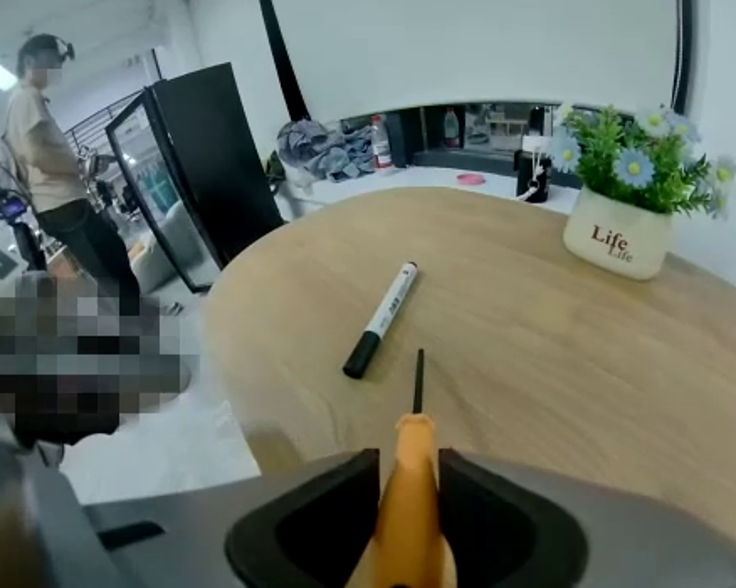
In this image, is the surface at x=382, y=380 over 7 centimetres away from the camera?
Yes.
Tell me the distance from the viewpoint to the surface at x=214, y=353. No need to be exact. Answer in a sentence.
Its depth is about 25 centimetres.
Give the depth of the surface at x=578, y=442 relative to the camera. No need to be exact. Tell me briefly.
10 centimetres or so.
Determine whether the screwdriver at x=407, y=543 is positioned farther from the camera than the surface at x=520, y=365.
No.
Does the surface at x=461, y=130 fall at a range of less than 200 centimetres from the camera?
Yes.
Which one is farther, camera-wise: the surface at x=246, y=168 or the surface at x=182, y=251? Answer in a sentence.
It's the surface at x=182, y=251.
